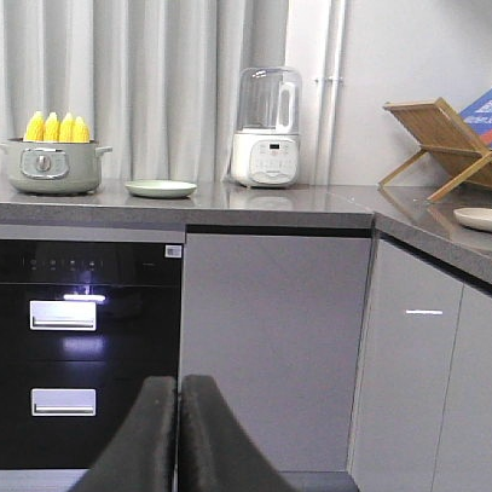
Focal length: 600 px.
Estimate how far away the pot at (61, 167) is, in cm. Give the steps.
Real span ≈ 23.2 cm
Edges: (8, 165), (99, 169)
Span in pixels = √((99 − 8)² + (169 − 165)²) = 91 px
Distance = focal length × real span / span in pixels = 600 × 23.2 / 91 = 153.0 cm
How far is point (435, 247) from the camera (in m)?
1.152
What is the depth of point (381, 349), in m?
1.406
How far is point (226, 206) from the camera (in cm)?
148.1
